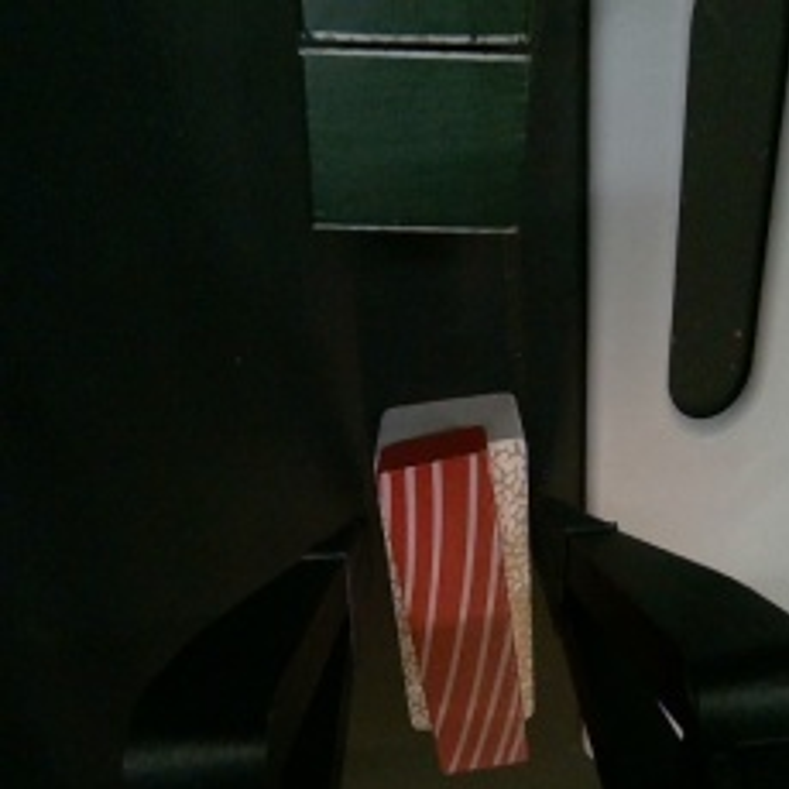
the dark green segmented block at (399, 138) estimated length	0.04 meters
distance camera to the dark green segmented block at (399, 138)	0.09 meters
